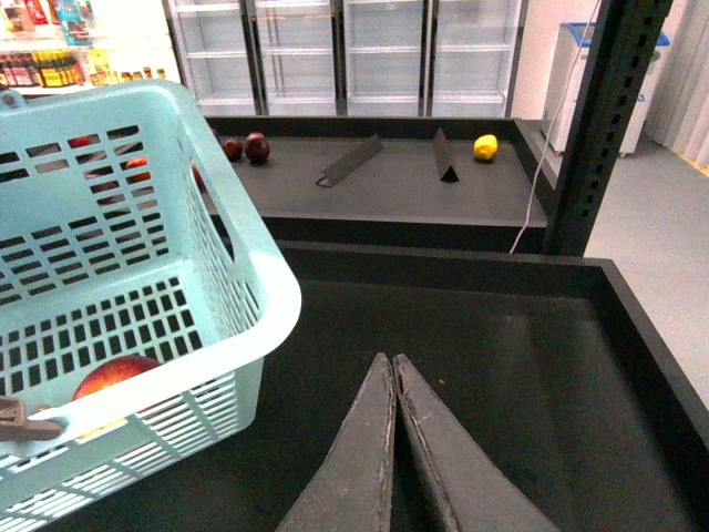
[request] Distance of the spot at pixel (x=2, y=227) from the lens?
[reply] 14.8 inches
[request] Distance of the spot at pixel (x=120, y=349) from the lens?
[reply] 16.5 inches
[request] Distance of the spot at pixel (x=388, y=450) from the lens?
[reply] 2.9 inches
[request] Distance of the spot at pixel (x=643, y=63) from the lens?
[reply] 22.8 inches
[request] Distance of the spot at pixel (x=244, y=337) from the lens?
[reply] 8.3 inches
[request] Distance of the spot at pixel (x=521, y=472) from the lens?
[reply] 19.9 inches
